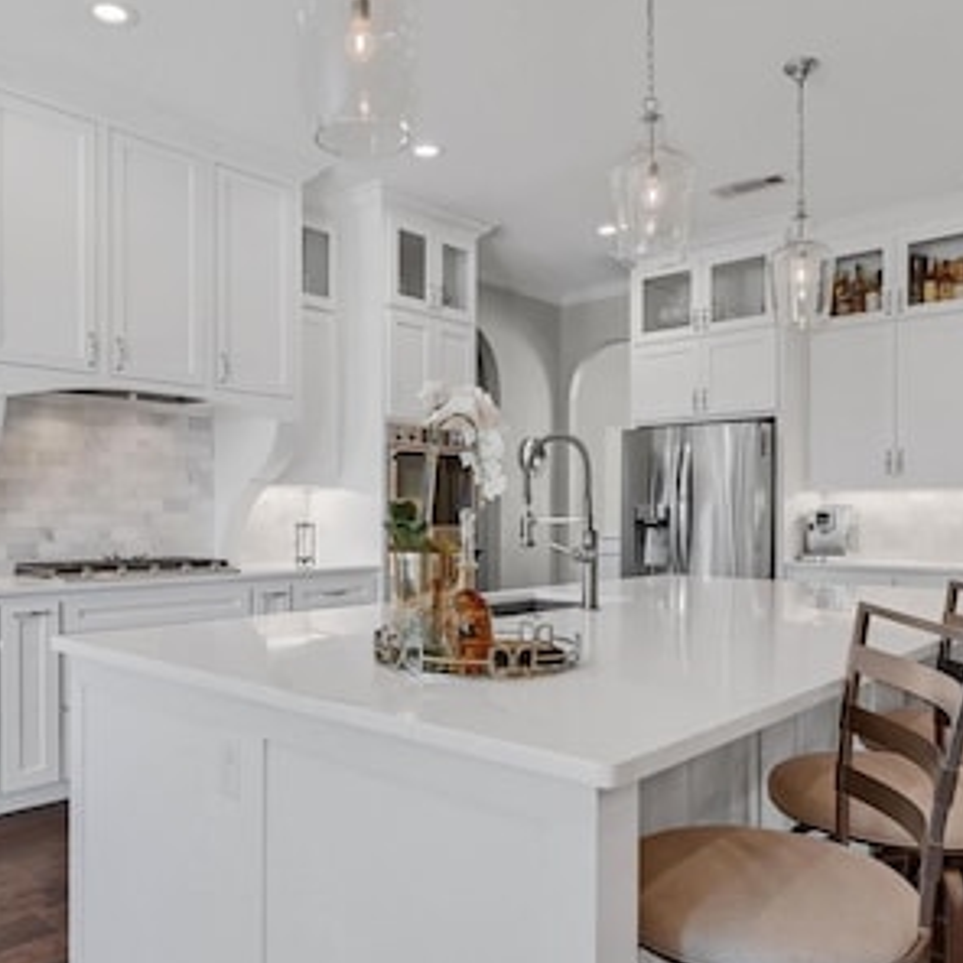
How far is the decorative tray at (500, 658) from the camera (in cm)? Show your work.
Endpoints: (373, 655), (579, 649)
Actual size: about 37.7 cm
Apparent size = sqrt((579 - 373)^2 + (655 - 649)^2) = 206 px
Focal length: about 910 px
Distance from the camera = focal length * actual size / apparent size = 910 * 37.7 / 206 = 166.5 cm
